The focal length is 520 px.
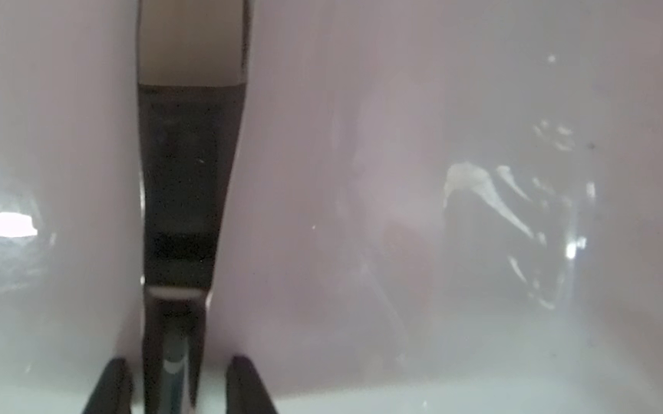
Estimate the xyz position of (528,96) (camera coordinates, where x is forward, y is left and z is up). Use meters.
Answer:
(0.087, -0.028, 0.016)

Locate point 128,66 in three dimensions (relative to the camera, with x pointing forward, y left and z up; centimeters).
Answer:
(6.9, 2.9, 1.9)

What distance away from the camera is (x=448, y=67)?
0.08m

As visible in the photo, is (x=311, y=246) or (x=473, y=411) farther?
(x=473, y=411)

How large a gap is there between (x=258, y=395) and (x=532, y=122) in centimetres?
5.8

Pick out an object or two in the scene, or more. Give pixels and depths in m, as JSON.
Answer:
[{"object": "knife", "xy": [188, 8], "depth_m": 0.060}]

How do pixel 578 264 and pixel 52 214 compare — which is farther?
pixel 578 264

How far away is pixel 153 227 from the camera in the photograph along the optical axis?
0.08m

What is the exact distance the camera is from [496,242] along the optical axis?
101mm

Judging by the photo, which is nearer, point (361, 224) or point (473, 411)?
point (361, 224)

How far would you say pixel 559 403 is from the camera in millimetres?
123

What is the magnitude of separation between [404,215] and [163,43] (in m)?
0.05

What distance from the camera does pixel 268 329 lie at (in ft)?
0.33

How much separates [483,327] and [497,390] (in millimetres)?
15

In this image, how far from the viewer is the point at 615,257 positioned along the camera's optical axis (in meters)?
0.11

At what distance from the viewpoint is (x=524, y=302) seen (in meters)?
0.11

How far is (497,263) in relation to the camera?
0.10 m

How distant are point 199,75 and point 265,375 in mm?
59
